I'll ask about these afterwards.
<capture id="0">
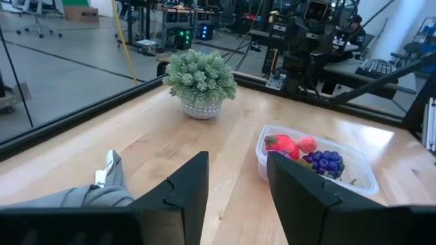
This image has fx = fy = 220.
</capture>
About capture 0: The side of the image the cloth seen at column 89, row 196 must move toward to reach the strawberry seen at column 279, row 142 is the right.
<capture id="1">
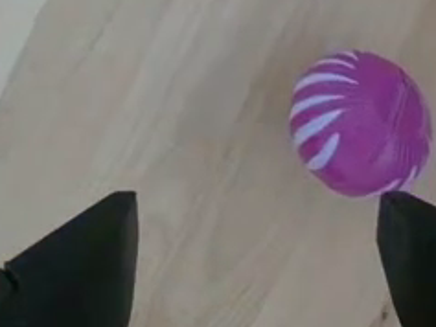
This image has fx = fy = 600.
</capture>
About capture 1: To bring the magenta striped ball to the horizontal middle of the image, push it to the left.
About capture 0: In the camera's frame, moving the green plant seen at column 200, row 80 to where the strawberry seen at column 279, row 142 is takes 13.6 cm right, 11.3 cm down and 5.1 cm back.
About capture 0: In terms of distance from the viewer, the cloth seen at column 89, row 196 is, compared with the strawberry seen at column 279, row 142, closer.
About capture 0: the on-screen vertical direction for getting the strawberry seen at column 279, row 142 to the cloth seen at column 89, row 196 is down
